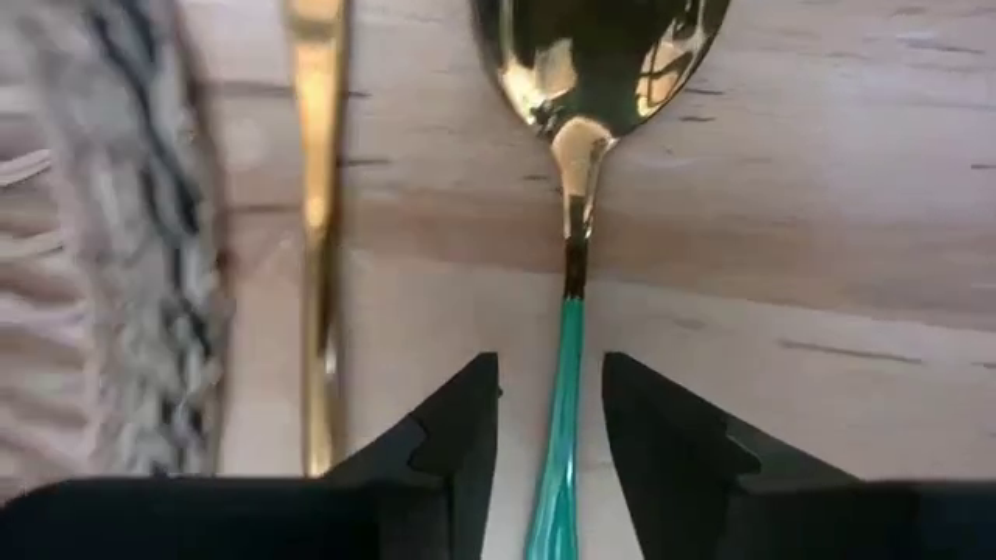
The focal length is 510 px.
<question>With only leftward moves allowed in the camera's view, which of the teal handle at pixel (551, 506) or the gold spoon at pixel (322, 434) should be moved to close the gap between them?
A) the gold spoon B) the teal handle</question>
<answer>B)</answer>
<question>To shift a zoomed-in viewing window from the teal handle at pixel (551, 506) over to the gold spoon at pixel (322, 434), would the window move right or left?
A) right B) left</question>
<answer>B)</answer>
